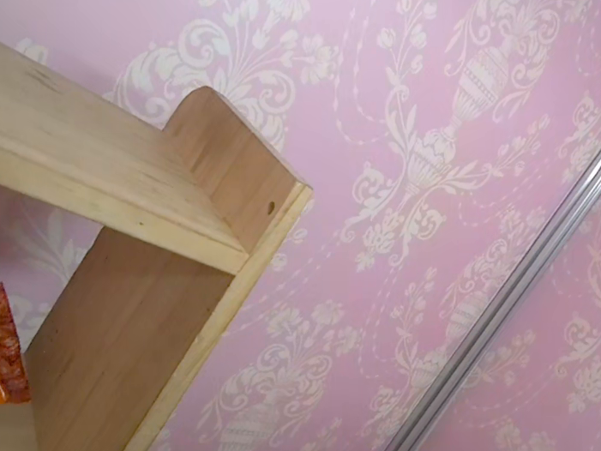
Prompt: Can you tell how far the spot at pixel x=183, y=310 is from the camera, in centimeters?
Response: Estimated at 39.0 centimeters.

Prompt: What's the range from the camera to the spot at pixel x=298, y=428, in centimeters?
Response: Looks like 89.8 centimeters.

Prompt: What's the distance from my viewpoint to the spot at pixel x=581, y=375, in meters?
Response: Roughly 0.840 meters from the viewpoint.

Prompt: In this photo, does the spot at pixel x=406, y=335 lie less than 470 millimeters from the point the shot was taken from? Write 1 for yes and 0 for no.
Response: 0

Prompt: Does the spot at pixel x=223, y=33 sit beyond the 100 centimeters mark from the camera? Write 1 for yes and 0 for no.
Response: 0

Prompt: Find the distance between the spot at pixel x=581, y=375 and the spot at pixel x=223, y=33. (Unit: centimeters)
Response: Best guess: 69.3 centimeters.

